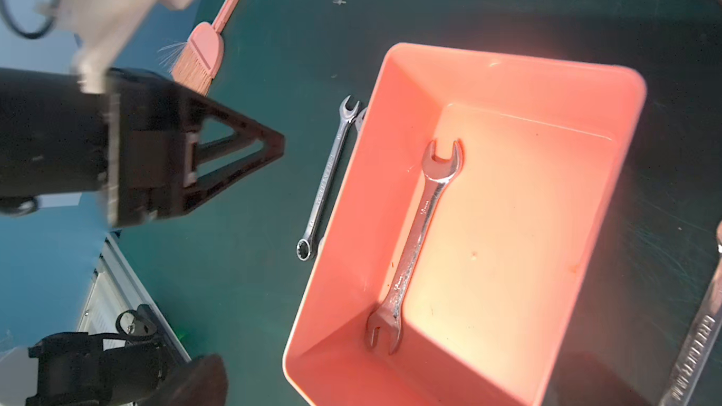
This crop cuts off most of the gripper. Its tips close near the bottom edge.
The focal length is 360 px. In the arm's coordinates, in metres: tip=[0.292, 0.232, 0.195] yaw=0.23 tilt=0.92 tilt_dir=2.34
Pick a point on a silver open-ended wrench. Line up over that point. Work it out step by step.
Silver open-ended wrench: pixel (306, 245)
Spot straight below the gripper: (531, 334)
Gap right in the image: about -0.215 m
Gap up in the image: about 0.069 m
Image right, in the arm's axes = (cos(yaw), sin(yaw)) = (cos(0.23), sin(0.23)) = (0.974, 0.228)
Image up, in the arm's axes = (-sin(yaw), cos(yaw)) = (-0.228, 0.974)
Move = gap right * image right + gap up * image up = -0.215 * (0.974, 0.228) + 0.069 * (-0.228, 0.974) = (-0.225, 0.018) m
Target = tip + move = (0.292, 0.232) + (-0.225, 0.018) = (0.067, 0.250) m
Length of the move = sqrt((-0.225)^2 + 0.018^2) = 0.226 m
Lined up already (within 0.02 m)? 0.226 >= 0.02, so no
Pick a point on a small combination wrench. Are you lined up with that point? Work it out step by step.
Small combination wrench: pixel (440, 169)
Spot straight below the gripper: (531, 334)
Gap right in the image: about -0.057 m
Gap up in the image: about 0.118 m
Image right, in the arm's axes = (cos(yaw), sin(yaw)) = (cos(0.23), sin(0.23)) = (0.974, 0.228)
Image up, in the arm's axes = (-sin(yaw), cos(yaw)) = (-0.228, 0.974)
Move = gap right * image right + gap up * image up = -0.057 * (0.974, 0.228) + 0.118 * (-0.228, 0.974) = (-0.082, 0.102) m
Target = tip + move = (0.292, 0.232) + (-0.082, 0.102) = (0.210, 0.334) m
Length of the move = sqrt((-0.082)^2 + 0.102^2) = 0.131 m
Lined up (within 0.02 m)? 0.131 >= 0.02, so no
